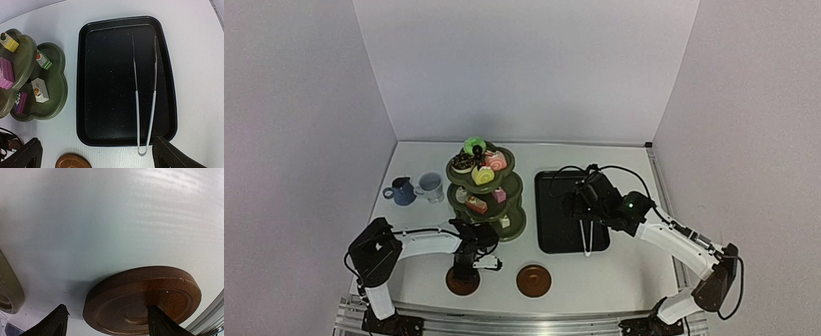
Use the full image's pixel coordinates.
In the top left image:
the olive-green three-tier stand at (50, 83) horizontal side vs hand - left
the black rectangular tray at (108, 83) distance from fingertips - 0.253 metres
